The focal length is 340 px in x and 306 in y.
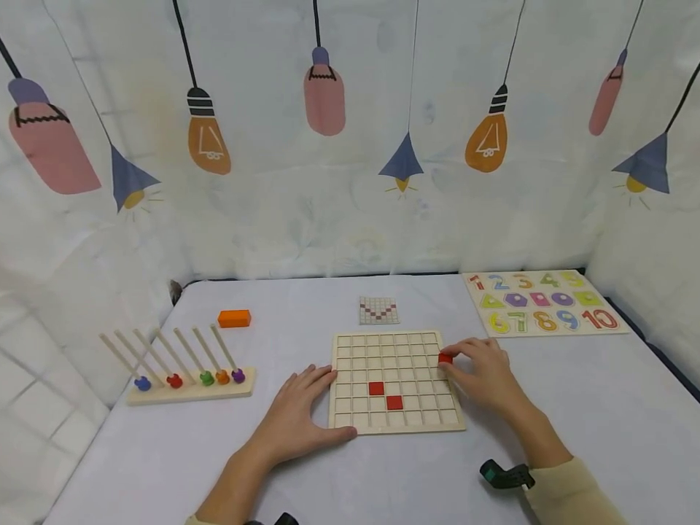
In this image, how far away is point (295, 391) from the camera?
56.5 centimetres

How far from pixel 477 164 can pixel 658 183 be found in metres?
0.36

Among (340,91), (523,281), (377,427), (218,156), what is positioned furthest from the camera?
(523,281)

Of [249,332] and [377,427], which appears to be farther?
[249,332]

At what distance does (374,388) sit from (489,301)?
364mm

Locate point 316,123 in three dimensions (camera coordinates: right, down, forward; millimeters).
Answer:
(-63, -295, 647)

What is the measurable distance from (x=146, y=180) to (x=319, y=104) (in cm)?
38.3

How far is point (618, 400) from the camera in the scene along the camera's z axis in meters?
0.58

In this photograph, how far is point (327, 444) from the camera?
0.51 m

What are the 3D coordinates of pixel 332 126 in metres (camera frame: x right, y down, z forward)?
(-0.033, -0.290, 0.652)

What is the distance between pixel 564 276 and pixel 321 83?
75.5 cm

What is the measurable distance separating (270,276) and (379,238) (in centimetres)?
29.9

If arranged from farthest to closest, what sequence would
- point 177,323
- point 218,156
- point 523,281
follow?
point 523,281 > point 177,323 > point 218,156

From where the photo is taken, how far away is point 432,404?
57.4cm

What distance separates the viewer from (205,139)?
655 mm

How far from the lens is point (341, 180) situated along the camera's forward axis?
2.391 feet

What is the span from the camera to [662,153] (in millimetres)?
633

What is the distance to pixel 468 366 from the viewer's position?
0.61m

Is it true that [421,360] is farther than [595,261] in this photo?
No

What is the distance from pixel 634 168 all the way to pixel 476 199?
33.1 cm

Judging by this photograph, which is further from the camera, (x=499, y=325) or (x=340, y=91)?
(x=499, y=325)

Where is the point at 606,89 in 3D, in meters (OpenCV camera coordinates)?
(0.464, -0.348, 0.591)

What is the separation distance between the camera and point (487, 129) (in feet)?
2.06
